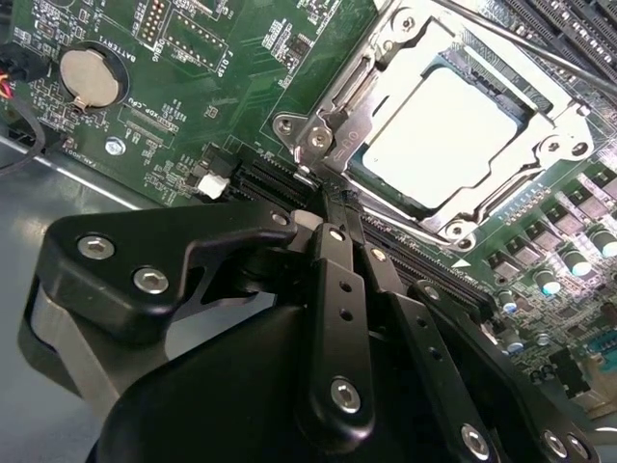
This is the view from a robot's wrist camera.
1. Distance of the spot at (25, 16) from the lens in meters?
about 0.127 m
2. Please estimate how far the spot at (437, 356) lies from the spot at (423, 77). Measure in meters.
about 0.087 m
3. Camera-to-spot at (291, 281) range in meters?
about 0.111 m
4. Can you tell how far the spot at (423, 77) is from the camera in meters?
about 0.123 m
